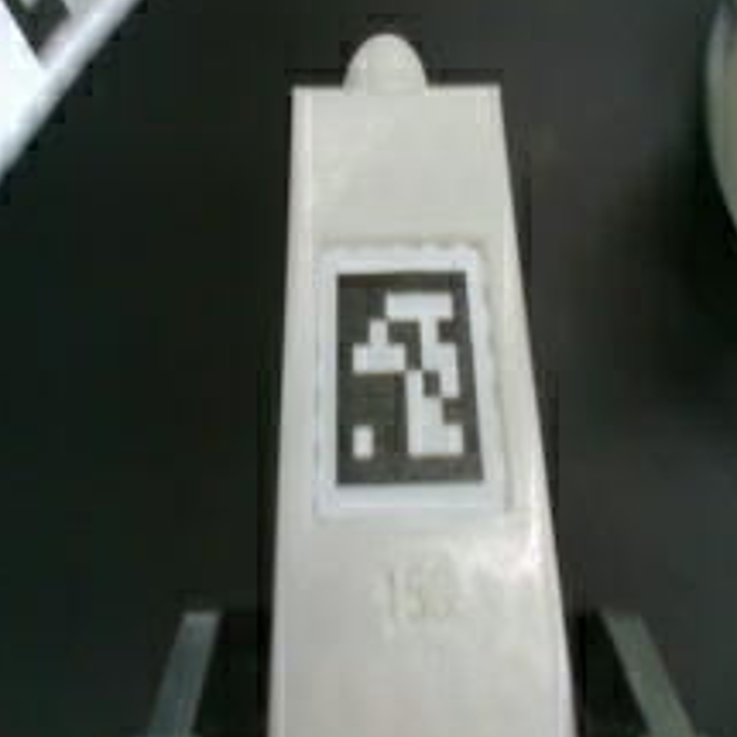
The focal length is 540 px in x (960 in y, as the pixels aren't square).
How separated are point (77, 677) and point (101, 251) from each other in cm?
8.7

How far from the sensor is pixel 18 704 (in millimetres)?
178

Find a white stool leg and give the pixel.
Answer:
(413, 330)

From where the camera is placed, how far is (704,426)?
0.180 m

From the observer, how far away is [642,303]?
7.47 inches

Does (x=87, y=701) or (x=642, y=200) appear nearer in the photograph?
(x=87, y=701)

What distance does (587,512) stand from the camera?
178mm

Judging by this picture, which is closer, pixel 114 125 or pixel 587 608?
pixel 587 608

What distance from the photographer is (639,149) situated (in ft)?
0.660

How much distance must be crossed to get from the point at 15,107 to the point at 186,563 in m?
0.132

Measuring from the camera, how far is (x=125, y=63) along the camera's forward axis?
223mm

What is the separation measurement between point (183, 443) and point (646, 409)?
0.522ft

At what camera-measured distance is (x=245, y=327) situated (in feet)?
0.650

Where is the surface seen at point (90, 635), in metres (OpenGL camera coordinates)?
(-0.092, -0.050, -0.180)

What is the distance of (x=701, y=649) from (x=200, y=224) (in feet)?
0.621

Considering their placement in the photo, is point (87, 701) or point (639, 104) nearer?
point (87, 701)

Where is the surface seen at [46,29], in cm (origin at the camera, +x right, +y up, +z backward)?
(-13.4, 8.0, -22.7)

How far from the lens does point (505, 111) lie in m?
0.208
